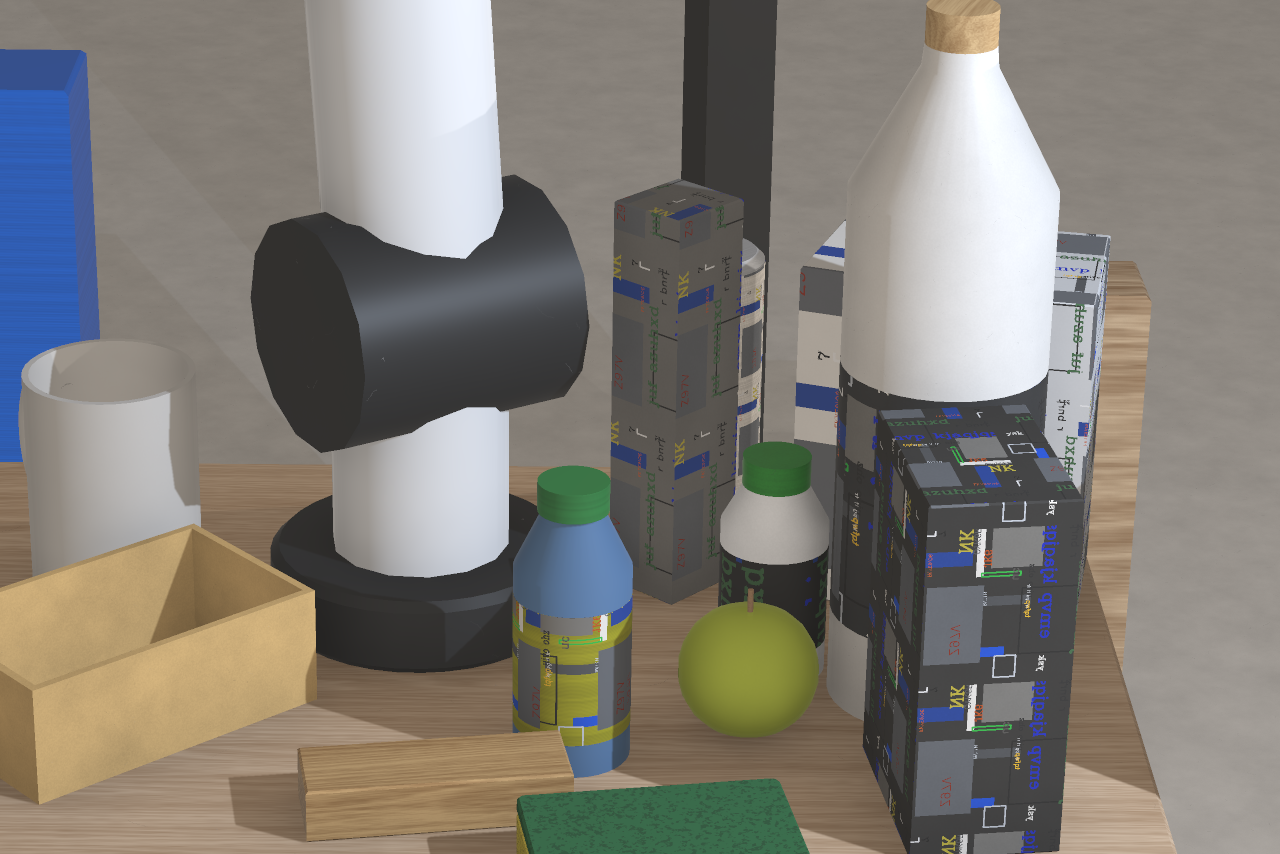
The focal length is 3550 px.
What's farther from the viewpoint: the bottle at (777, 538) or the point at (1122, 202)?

The point at (1122, 202)

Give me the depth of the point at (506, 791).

Approximately 4.7 feet

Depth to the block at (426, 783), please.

Approximately 4.7 feet

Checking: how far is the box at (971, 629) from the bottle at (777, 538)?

Approximately 0.5 feet

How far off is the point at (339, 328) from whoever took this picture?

Approximately 5.0 feet

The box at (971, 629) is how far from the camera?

Approximately 4.6 feet

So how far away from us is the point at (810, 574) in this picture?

Approximately 5.1 feet

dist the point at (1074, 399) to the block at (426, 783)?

Approximately 1.1 feet

